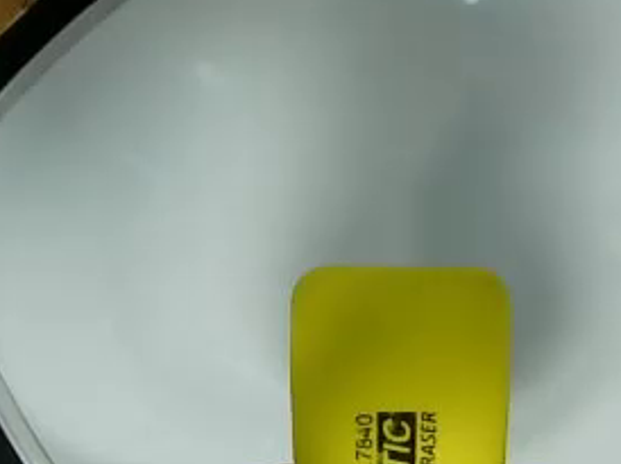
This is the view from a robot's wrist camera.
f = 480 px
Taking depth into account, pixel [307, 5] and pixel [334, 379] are 16 centimetres apart.
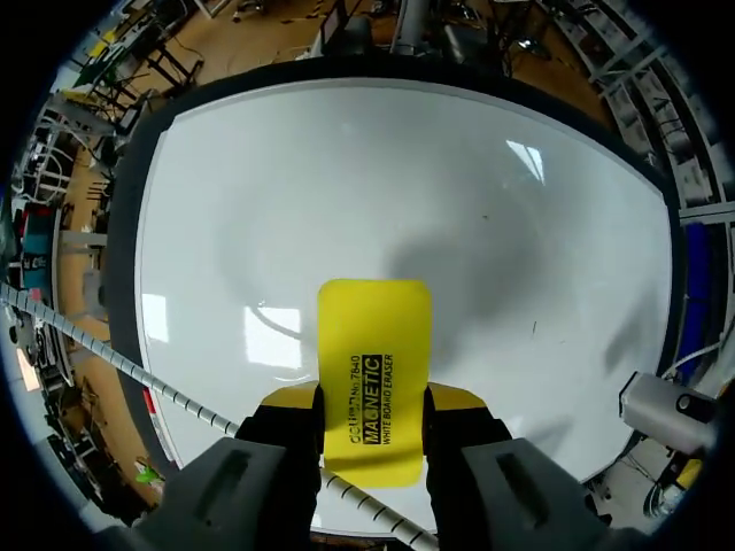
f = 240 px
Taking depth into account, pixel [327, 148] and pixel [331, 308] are 16 centimetres apart.
